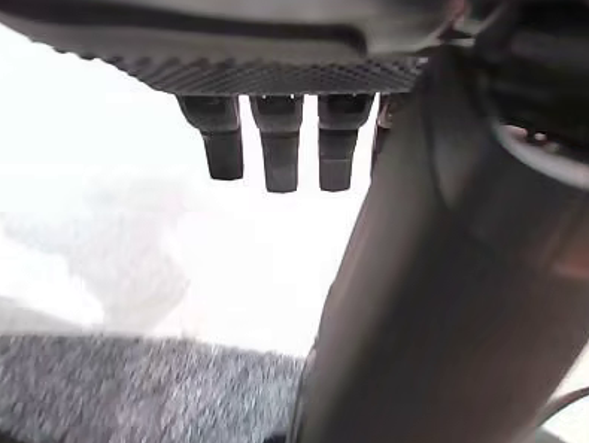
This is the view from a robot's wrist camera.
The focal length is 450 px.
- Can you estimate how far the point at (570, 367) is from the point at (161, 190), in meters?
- That's roughly 0.548 m.
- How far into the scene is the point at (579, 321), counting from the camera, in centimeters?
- Approximately 6.5 cm.
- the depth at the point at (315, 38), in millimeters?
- Around 62 mm.
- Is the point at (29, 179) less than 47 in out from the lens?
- Yes.
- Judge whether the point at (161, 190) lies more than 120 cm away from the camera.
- No.
